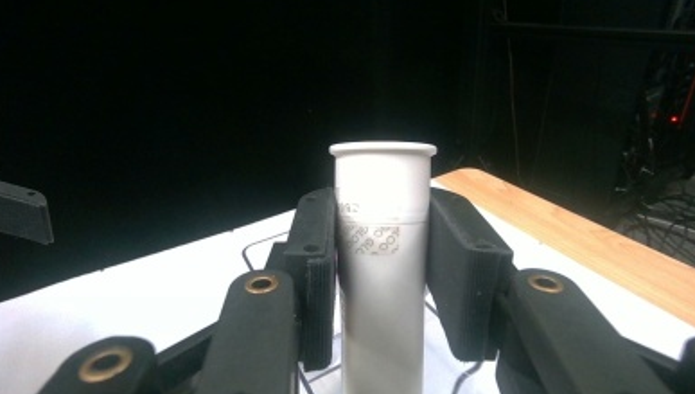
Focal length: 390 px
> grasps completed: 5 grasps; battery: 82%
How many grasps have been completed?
5 grasps
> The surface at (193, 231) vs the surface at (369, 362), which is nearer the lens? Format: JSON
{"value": "surface at (369, 362)"}
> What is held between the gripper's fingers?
a white cylindrical container
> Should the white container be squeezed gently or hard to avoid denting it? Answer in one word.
gently
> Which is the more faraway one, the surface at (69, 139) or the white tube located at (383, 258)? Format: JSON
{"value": "surface at (69, 139)"}
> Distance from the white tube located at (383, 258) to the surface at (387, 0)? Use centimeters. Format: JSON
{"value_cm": 108.0}
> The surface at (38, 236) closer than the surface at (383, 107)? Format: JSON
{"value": true}
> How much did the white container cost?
I can't tell its price from the photo.
